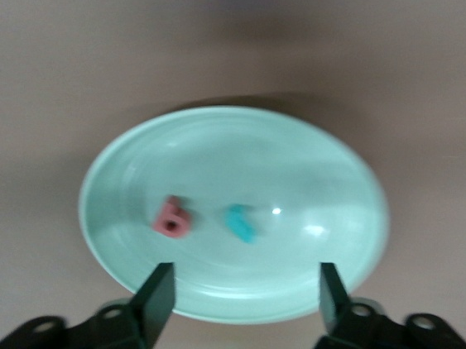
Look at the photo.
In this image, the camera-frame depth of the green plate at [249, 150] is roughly 20.4 centimeters.
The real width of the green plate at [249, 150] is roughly 21.8 centimeters.
